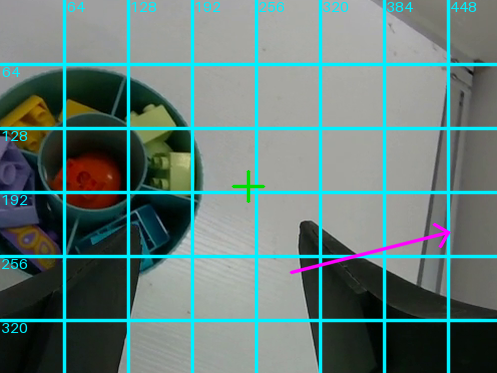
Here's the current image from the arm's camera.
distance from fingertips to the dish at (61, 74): 187 millimetres.
